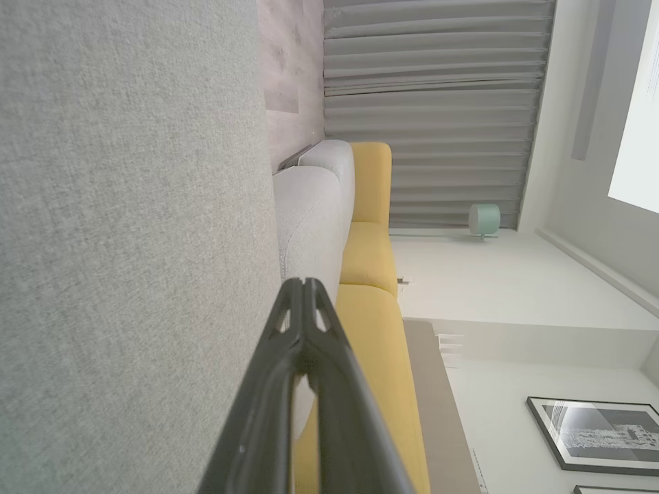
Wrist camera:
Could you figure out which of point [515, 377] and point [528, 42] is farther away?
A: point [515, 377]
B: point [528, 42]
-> B
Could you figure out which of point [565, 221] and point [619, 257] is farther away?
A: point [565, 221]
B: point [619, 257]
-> A
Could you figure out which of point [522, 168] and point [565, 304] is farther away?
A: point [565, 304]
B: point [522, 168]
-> B
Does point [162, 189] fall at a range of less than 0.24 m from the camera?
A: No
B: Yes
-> B
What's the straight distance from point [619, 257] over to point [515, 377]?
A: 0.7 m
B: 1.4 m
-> B
